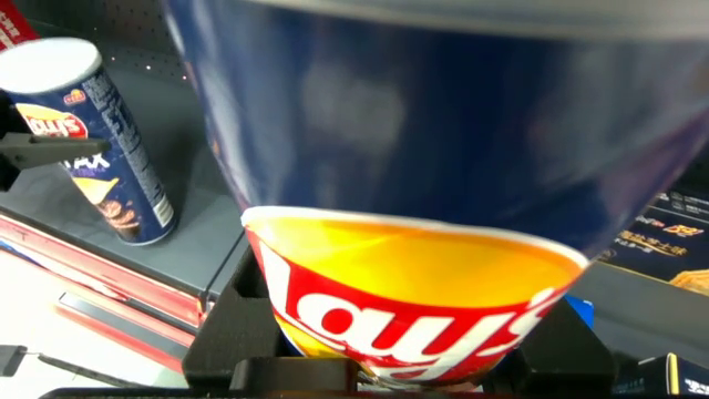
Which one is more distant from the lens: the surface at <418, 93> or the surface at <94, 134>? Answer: Between the surface at <418, 93> and the surface at <94, 134>, the one lying at greater depth is the surface at <94, 134>.
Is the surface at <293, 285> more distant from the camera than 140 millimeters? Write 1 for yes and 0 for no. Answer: 0
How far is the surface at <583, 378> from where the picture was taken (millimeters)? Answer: Judging by eye, the surface at <583, 378> is 70 millimeters from the camera.
